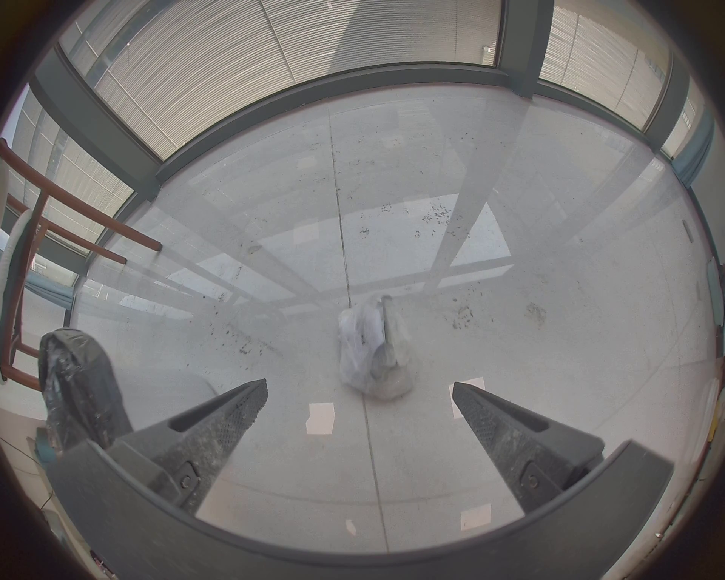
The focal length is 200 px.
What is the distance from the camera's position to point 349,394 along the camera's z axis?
22.8 cm

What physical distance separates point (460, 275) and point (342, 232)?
19.0 centimetres

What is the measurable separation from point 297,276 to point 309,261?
30mm

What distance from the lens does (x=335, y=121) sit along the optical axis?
0.43 meters

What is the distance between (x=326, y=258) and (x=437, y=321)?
0.18m

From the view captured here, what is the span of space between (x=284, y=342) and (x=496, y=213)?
0.39 metres

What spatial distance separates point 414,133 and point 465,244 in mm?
312

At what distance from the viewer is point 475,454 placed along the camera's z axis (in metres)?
0.17

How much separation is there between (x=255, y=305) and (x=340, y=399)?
19.6 cm

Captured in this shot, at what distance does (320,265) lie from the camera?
0.965 ft

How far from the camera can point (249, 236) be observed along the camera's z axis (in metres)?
0.34

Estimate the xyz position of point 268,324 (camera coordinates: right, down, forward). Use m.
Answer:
(-0.140, 0.051, 0.279)

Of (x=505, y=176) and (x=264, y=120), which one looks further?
(x=264, y=120)

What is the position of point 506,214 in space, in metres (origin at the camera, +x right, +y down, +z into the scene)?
(0.238, -0.124, 0.263)

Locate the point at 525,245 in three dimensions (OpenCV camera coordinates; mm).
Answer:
(253, -69, 242)

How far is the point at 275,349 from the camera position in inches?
10.41

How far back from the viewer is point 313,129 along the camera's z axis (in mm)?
435

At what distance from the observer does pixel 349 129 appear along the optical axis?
0.41 m

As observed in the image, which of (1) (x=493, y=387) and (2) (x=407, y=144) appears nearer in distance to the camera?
(1) (x=493, y=387)

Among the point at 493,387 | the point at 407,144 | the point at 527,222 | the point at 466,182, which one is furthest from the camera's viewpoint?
the point at 407,144

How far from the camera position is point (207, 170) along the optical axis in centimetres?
49.0

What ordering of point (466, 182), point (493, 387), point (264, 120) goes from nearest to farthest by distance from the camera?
1. point (493, 387)
2. point (466, 182)
3. point (264, 120)

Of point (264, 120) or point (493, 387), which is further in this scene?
point (264, 120)
